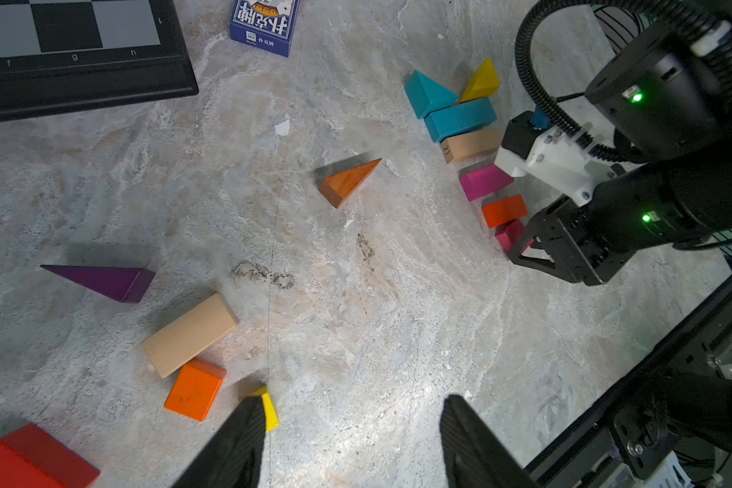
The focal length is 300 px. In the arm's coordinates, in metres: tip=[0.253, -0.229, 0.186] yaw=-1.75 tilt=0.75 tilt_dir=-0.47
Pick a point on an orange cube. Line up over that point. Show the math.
Orange cube: pixel (195, 388)
Going straight down, the gripper lands at: (300, 351)
Offset right in the image ≈ -0.076 m
Offset up in the image ≈ -0.018 m
Image right, in the arm's axes = (cos(yaw), sin(yaw)) = (cos(-1.75), sin(-1.75)) = (-0.178, -0.984)
Image up, in the arm's axes = (-sin(yaw), cos(yaw)) = (0.984, -0.178)
Move = offset right × image right + offset up × image up = -0.076 × (-0.178, -0.984) + (-0.018) × (0.984, -0.178) = (-0.004, 0.078) m
New position = tip + move = (0.253, -0.229) + (-0.004, 0.078) = (0.249, -0.151) m
Distance to move = √((-0.004)² + 0.078²) = 0.078 m
Lined up already (within 0.02 m)? 0.078 ≥ 0.02, so no
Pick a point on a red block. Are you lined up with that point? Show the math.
Red block: pixel (28, 466)
Going straight down, the gripper lands at: (300, 351)
Offset right in the image ≈ -0.167 m
Offset up in the image ≈ -0.055 m
Image right, in the arm's axes = (cos(yaw), sin(yaw)) = (cos(-1.75), sin(-1.75)) = (-0.178, -0.984)
Image up, in the arm's axes = (-sin(yaw), cos(yaw)) = (0.984, -0.178)
Move = offset right × image right + offset up × image up = -0.167 × (-0.178, -0.984) + (-0.055) × (0.984, -0.178) = (-0.024, 0.174) m
New position = tip + move = (0.253, -0.229) + (-0.024, 0.174) = (0.229, -0.055) m
Distance to move = √((-0.024)² + 0.174²) = 0.176 m
Lined up (within 0.02 m)? 0.176 ≥ 0.02, so no
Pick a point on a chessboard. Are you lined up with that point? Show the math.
Chessboard: pixel (51, 23)
Going straight down, the gripper lands at: (300, 351)
Offset right in the image ≈ -0.197 m
Offset up in the image ≈ 0.231 m
Image right, in the arm's axes = (cos(yaw), sin(yaw)) = (cos(-1.75), sin(-1.75)) = (-0.178, -0.984)
Image up, in the arm's axes = (-sin(yaw), cos(yaw)) = (0.984, -0.178)
Move = offset right × image right + offset up × image up = -0.197 × (-0.178, -0.984) + 0.231 × (0.984, -0.178) = (0.262, 0.153) m
New position = tip + move = (0.253, -0.229) + (0.262, 0.153) = (0.515, -0.076) m
Distance to move = √(0.262² + 0.153²) = 0.303 m
Lined up (within 0.02 m)? 0.303 ≥ 0.02, so no
